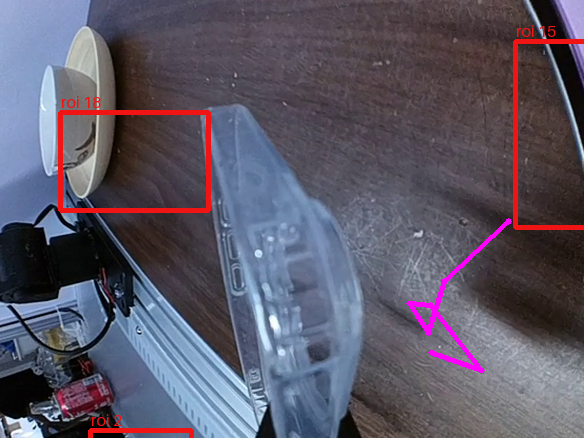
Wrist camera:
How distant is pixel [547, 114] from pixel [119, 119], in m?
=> 0.351
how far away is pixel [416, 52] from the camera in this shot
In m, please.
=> 0.119
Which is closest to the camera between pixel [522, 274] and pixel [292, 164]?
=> pixel [522, 274]
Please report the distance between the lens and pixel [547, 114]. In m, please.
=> 0.091
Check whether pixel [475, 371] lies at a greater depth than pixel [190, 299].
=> no
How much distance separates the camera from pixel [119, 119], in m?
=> 0.322
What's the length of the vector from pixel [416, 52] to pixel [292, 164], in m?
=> 0.079
